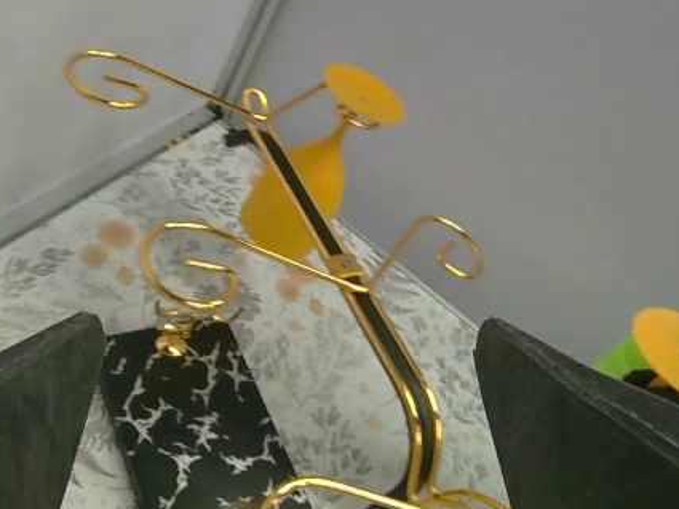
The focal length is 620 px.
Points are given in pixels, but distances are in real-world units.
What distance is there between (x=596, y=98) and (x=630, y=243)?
0.185 m

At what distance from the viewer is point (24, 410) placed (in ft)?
0.343

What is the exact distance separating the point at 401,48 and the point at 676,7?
0.290 metres

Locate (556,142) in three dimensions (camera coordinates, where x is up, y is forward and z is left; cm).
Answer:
(13.1, 74.5, -25.4)

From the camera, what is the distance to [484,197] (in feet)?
2.683

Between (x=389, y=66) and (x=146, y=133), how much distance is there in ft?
1.046

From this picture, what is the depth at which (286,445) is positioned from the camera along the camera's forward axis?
1.961ft

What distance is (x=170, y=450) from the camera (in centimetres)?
51.9

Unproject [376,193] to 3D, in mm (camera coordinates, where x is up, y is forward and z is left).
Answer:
(86, 886, -51)

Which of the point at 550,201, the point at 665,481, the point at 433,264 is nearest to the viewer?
the point at 665,481

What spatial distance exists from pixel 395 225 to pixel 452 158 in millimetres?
137

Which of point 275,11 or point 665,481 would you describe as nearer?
point 665,481

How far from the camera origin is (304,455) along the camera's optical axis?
1.973 feet

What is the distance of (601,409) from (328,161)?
1.534 ft

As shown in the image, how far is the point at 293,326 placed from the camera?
696mm

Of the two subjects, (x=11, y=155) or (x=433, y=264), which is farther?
(x=433, y=264)

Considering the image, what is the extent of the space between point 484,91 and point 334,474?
1.535ft

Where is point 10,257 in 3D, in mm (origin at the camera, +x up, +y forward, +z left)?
(-3, 575, 317)

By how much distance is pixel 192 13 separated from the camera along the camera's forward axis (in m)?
0.673

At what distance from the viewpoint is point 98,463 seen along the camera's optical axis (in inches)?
19.73

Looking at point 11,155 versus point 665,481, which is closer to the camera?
point 665,481

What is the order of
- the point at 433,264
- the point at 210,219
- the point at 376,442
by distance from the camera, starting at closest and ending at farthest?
the point at 376,442
the point at 210,219
the point at 433,264

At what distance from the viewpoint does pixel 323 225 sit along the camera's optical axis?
0.386m
